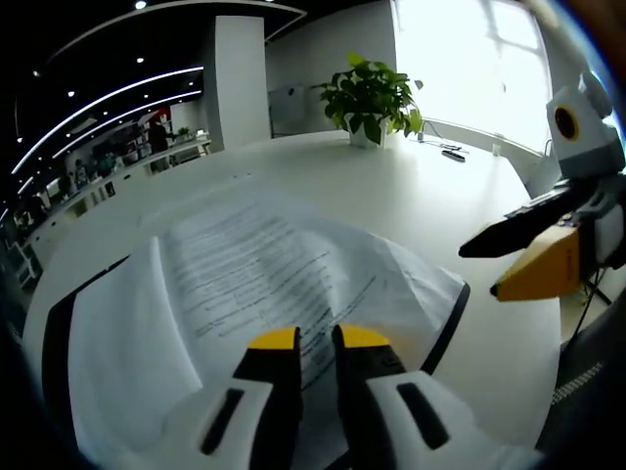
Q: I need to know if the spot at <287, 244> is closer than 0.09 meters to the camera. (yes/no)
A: No.
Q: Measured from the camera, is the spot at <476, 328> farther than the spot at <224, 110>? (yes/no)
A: No.
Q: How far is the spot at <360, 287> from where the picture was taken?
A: About 0.145 meters from the camera.
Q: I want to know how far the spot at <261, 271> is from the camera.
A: Approximately 0.167 meters.
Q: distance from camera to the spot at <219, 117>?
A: The spot at <219, 117> sits about 2.100 meters away.
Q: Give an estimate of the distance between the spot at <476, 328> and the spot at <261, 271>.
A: It's about 0.184 meters.
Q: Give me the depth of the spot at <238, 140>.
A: That's 2.415 meters.
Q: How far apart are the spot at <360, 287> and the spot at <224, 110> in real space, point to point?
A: Around 2.788 meters.
